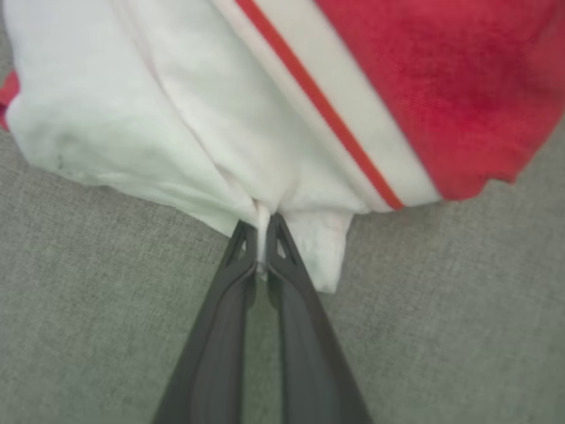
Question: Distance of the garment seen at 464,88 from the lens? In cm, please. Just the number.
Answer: 7.2

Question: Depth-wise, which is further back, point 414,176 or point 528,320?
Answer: point 528,320

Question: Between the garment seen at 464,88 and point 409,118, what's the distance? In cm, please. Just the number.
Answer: 1.3

